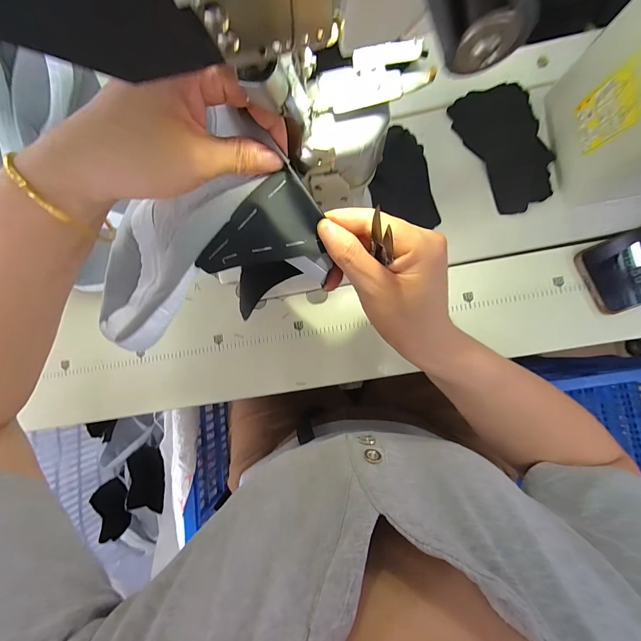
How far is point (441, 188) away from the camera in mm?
360

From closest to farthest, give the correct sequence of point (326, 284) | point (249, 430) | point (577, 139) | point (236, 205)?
1. point (236, 205)
2. point (326, 284)
3. point (577, 139)
4. point (249, 430)

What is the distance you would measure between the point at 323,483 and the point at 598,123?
39.4cm

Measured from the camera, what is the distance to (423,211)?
367mm

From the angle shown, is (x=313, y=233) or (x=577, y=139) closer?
(x=313, y=233)

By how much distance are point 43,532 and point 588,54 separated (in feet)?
1.851

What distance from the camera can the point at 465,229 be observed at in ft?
1.181

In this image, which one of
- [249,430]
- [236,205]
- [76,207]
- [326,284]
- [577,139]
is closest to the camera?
[76,207]

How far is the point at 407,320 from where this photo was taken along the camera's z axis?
20.2 cm

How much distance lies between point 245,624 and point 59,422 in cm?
36.4

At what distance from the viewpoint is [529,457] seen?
271 millimetres

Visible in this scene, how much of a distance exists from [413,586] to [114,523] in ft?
2.902

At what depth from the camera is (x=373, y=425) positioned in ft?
1.394

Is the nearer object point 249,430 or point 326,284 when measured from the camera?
point 326,284

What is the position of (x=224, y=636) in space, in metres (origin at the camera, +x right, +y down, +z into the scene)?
(-0.047, 0.154, 0.154)

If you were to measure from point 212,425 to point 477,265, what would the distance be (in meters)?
0.590

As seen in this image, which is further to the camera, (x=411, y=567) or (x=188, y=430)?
(x=188, y=430)

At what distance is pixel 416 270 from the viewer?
194 millimetres

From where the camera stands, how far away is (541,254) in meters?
0.351

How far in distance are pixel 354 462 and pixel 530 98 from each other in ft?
1.425

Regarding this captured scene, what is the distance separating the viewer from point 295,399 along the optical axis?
19.35 inches

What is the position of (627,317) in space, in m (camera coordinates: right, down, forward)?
(0.333, -0.003, 0.341)

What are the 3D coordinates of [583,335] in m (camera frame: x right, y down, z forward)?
(0.304, 0.017, 0.364)
